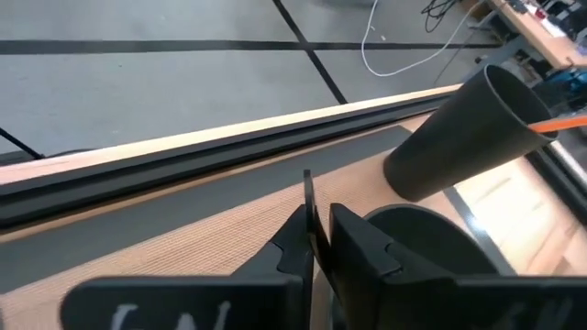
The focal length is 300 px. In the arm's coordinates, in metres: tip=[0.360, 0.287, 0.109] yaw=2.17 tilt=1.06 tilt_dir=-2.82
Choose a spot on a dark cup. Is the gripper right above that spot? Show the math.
Dark cup: pixel (475, 134)
Spot straight below the gripper: (237, 291)
Gap right in the image ≈ 0.147 m
Gap up in the image ≈ 0.107 m
Image right, in the arm's axes = (cos(yaw), sin(yaw)) = (cos(2.17), sin(2.17)) = (-0.564, 0.826)
Image up, in the arm's axes = (-sin(yaw), cos(yaw)) = (-0.826, -0.564)
Move = gap right × image right + gap up × image up = 0.147 × (-0.564, 0.826) + 0.107 × (-0.826, -0.564) = (-0.171, 0.061) m
Target = tip + move = (0.360, 0.287) + (-0.171, 0.061) = (0.189, 0.348) m
Length of the move = √((-0.171)² + 0.061²) = 0.182 m
Lined up (within 0.02 m)? 0.182 ≥ 0.02, so no
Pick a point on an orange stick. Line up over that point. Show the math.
Orange stick: pixel (557, 124)
Spot straight below the gripper: (237, 291)
Gap right in the image ≈ 0.161 m
Gap up in the image ≈ 0.087 m
Image right, in the arm's axes = (cos(yaw), sin(yaw)) = (cos(2.17), sin(2.17)) = (-0.564, 0.826)
Image up, in the arm's axes = (-sin(yaw), cos(yaw)) = (-0.826, -0.564)
Move = gap right × image right + gap up × image up = 0.161 × (-0.564, 0.826) + 0.087 × (-0.826, -0.564) = (-0.163, 0.084) m
Target = tip + move = (0.360, 0.287) + (-0.163, 0.084) = (0.197, 0.371) m
Length of the move = √((-0.163)² + 0.084²) = 0.183 m
Lined up before moving (within 0.02 m)? 0.183 ≥ 0.02, so no
